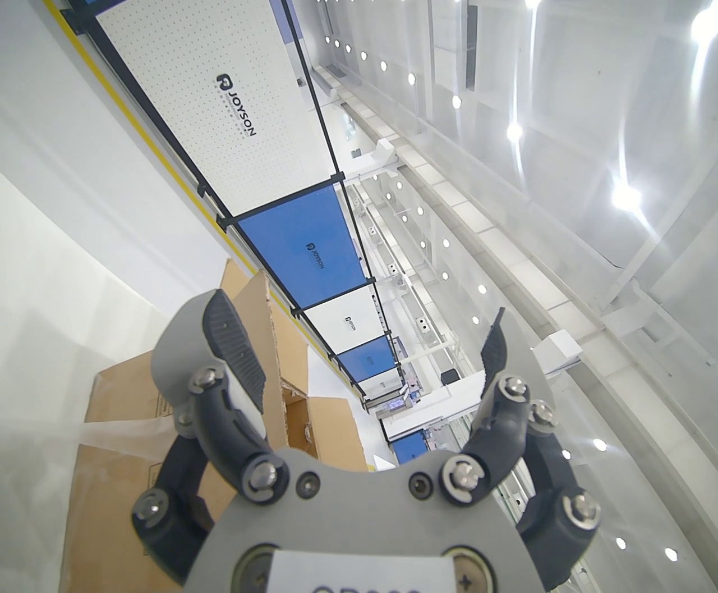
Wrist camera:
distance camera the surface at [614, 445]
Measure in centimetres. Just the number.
449.3
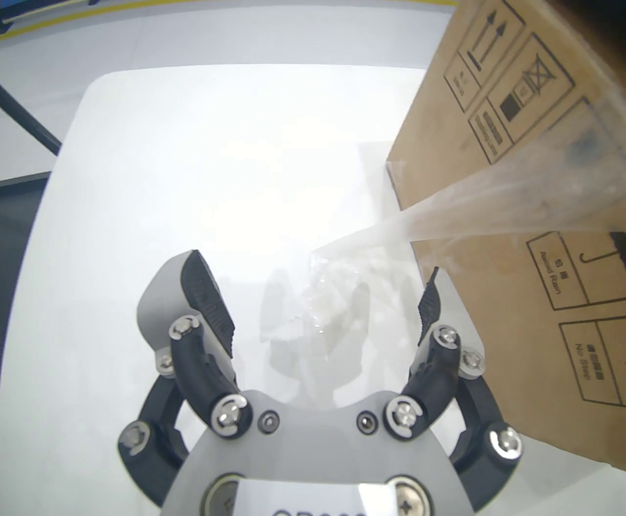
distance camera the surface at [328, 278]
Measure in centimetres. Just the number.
20.3
